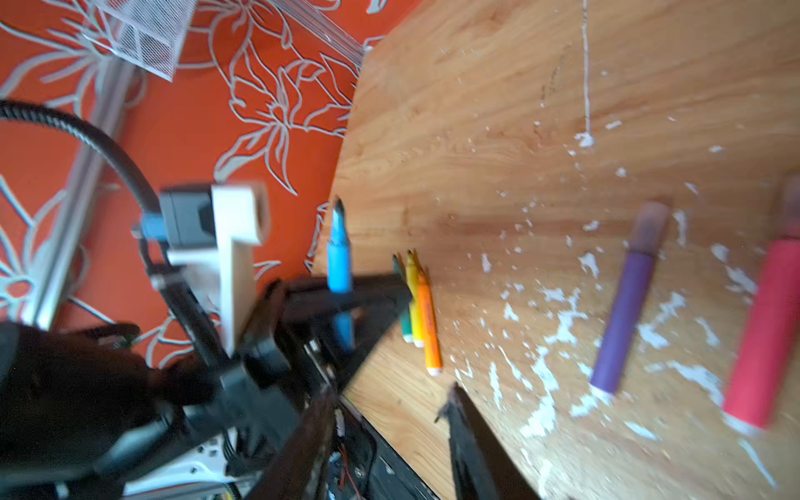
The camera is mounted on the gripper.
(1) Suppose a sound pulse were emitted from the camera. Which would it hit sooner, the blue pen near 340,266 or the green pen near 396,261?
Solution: the blue pen
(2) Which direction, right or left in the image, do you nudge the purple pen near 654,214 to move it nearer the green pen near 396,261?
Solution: left
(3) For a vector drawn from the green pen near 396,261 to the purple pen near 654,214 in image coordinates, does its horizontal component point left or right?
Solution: right
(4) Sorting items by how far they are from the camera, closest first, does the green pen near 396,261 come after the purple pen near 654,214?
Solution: yes
